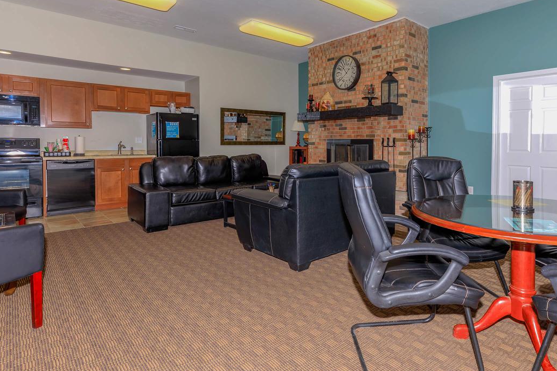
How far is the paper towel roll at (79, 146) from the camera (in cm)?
593.8
